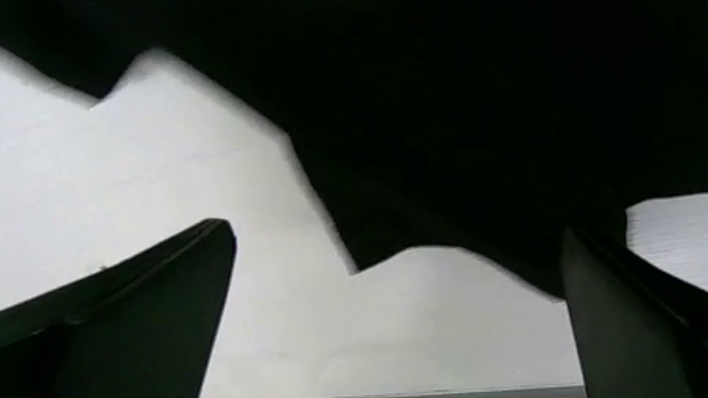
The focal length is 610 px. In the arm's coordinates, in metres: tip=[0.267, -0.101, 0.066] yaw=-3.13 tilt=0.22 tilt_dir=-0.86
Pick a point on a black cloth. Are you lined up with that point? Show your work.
Black cloth: at (518, 16)
Going straight down, the gripper lands at: (423, 112)
Offset right in the picture: about 0.025 m
Offset up in the picture: about 0.035 m
Picture right, in the arm's axes = (cos(yaw), sin(yaw)) = (cos(-3.13), sin(-3.13)) = (-1.000, -0.012)
Picture up, in the arm's axes = (-sin(yaw), cos(yaw)) = (0.012, -1.000)
Move = offset right * picture right + offset up * picture up = 0.025 * (-1.000, -0.012) + 0.035 * (0.012, -1.000) = (-0.025, -0.035) m
New position = tip + move = (0.267, -0.101) + (-0.025, -0.035) = (0.242, -0.136) m
Distance to move = sqrt((-0.025)^2 + (-0.035)^2) = 0.043 m
Lined up (within 0.02 m)? 0.043 >= 0.02, so no
